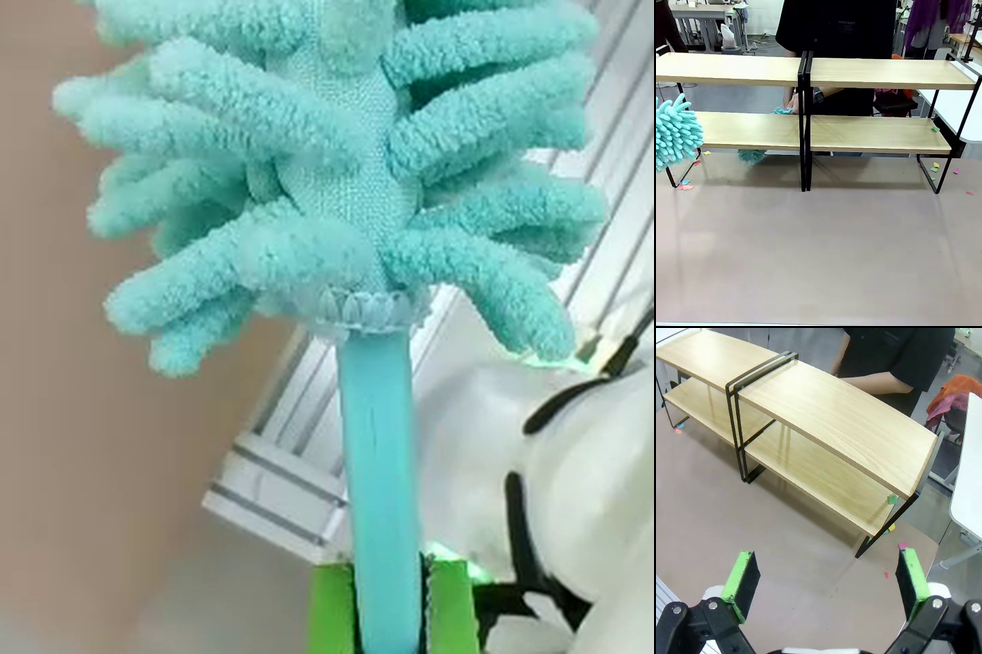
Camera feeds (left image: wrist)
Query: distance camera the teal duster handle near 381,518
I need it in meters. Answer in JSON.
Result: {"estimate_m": 0.120}
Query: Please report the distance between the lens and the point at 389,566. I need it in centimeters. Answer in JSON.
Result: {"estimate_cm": 12.1}
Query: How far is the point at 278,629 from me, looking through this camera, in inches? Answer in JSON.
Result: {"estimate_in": 50.1}
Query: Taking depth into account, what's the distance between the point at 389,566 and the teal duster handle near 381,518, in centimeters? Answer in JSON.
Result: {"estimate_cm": 0.8}
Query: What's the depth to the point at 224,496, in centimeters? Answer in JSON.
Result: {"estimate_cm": 57.2}
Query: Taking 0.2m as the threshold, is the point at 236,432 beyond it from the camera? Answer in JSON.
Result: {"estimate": true}
